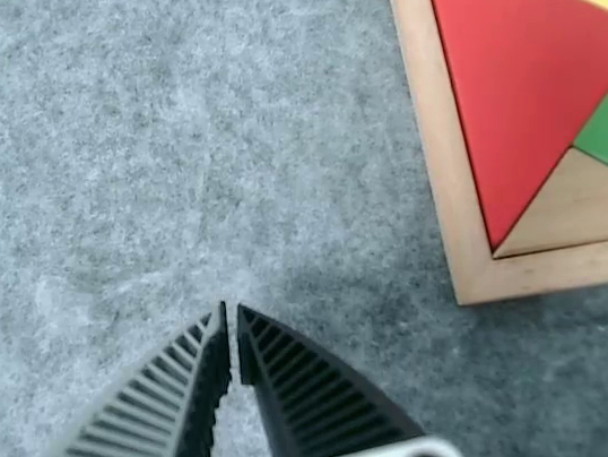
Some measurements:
Input: From the camera, how far is the point at 69,58? (Unit: mm)
Output: Roughly 177 mm from the viewpoint.
Input: Range to the point at 207,100? (Unit: mm)
Output: Roughly 162 mm.
Input: What is the depth value of the point at 444,395? (Unit: mm)
Output: 130 mm.
Input: How far from the camera would you say the point at 276,214 is? (Unit: mm)
Output: Its depth is about 149 mm.
Input: Can you tell me which is farther away, the point at 14,130 or the point at 305,368?
Output: The point at 14,130 is farther.
Input: Camera-to-point at 305,93 range? (Unit: mm)
Output: That's 155 mm.
